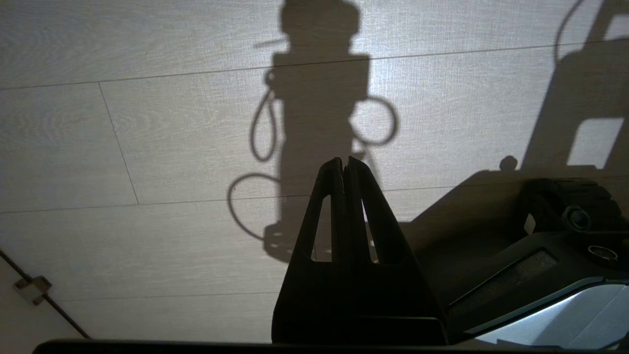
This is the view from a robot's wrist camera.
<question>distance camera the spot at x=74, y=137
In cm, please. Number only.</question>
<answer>48.4</answer>
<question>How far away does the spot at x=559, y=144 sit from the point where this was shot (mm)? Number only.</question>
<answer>463</answer>
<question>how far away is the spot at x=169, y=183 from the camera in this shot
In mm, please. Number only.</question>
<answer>507</answer>
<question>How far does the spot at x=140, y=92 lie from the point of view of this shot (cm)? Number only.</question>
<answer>45.1</answer>
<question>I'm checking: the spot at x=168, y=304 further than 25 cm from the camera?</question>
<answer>Yes.</answer>
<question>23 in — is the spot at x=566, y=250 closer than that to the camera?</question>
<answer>Yes.</answer>
